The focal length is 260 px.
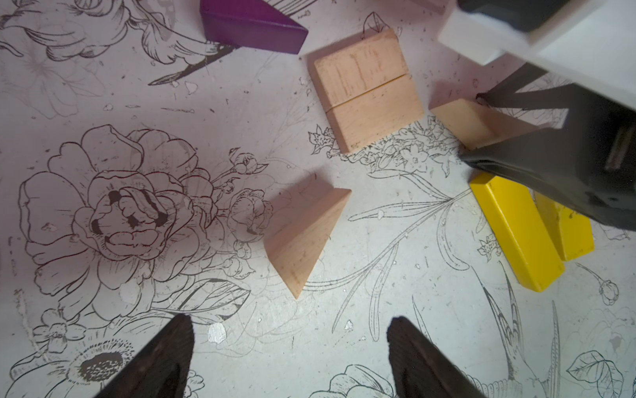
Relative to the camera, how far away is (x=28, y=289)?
0.135 meters

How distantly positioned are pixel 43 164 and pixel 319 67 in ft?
0.548

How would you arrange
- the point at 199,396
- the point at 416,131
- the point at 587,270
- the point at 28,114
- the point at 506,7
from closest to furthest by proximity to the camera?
the point at 506,7 < the point at 28,114 < the point at 199,396 < the point at 416,131 < the point at 587,270

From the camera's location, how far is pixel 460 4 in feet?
0.325

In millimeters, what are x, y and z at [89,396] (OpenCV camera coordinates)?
(-133, 107, 147)

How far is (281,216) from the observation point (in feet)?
0.571

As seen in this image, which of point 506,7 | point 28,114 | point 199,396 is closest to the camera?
point 506,7

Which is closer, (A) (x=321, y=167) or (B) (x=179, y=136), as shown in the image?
(B) (x=179, y=136)

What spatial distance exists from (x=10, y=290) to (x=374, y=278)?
0.217m

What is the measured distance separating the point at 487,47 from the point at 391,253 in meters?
0.129

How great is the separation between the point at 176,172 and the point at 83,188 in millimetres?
51

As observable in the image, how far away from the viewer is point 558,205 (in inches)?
8.74

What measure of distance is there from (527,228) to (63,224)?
30.6 cm

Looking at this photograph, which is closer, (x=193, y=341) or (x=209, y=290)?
(x=193, y=341)

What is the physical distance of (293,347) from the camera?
18.2cm

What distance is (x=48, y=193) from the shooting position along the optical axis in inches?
5.29

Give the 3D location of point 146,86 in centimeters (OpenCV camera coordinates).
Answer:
(-10.3, -6.3, 14.5)

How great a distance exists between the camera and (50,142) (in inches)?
5.23

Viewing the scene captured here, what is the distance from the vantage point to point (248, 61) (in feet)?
0.530

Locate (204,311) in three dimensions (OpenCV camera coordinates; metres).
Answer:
(-0.071, 0.065, 0.163)

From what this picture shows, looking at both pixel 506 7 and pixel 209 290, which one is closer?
pixel 506 7

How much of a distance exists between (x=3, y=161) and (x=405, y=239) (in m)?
0.249

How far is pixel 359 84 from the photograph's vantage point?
6.64 inches
